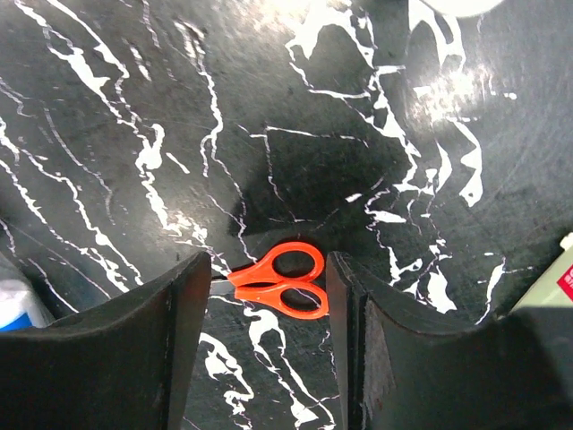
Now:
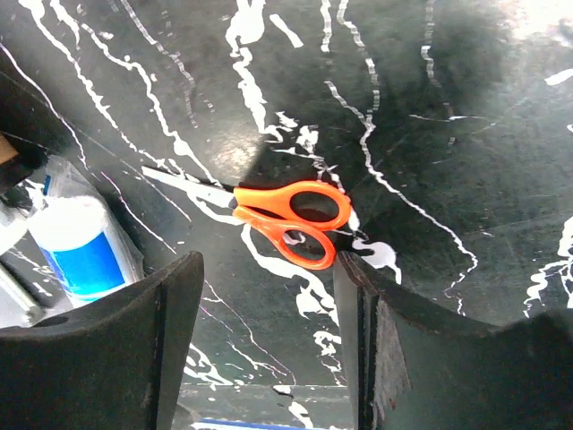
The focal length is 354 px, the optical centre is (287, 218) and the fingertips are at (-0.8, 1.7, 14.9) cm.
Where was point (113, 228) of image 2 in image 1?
[36, 308]
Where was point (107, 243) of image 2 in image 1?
[30, 322]
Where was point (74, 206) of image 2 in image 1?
out of view
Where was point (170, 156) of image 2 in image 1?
[92, 245]
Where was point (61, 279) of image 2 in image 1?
out of view
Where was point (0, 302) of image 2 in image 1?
out of view
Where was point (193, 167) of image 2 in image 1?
[112, 254]
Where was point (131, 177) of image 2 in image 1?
[56, 263]
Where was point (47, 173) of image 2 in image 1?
out of view
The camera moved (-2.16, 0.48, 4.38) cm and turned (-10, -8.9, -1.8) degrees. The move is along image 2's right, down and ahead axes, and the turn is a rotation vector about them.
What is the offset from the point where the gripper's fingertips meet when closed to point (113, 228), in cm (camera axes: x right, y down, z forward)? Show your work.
Same point in image 1: (36, 308)
Lens distortion: small
Without the rotation = (36, 308) rotated by (10, 8.9, 1.8) degrees = (114, 233)
Parallax in y = 233 - 228 = 5 px, too small to triangulate
Depth: about 17.2 cm
Right of the camera = (x - centre x) * depth / focal length = (113 - 287) * 17.2 / 354 = -8.5 cm
Down from the camera = (y - centre y) * depth / focal length = (228 - 218) * 17.2 / 354 = 0.5 cm
Offset = (right, down, depth) - fingertips = (-8.5, 0.5, 17.2) - (-0.8, 1.7, 14.9) = (-7.7, -1.2, 2.3) cm
If I closed now, would that point be between the fingertips? no
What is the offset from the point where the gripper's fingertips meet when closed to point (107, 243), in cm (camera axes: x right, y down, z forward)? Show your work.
Same point in image 1: (30, 322)
Lens distortion: small
Without the rotation = (30, 322) rotated by (10, 8.9, 1.8) degrees = (110, 245)
Parallax in x = 110 - 107 = 3 px, too small to triangulate
Depth: about 16.7 cm
Right of the camera = (x - centre x) * depth / focal length = (107 - 287) * 16.7 / 354 = -8.5 cm
Down from the camera = (y - centre y) * depth / focal length = (243 - 218) * 16.7 / 354 = 1.2 cm
Offset = (right, down, depth) - fingertips = (-8.5, 1.2, 16.7) - (-0.8, 1.7, 14.9) = (-7.7, -0.5, 1.8) cm
If I closed now, would that point be between the fingertips? no
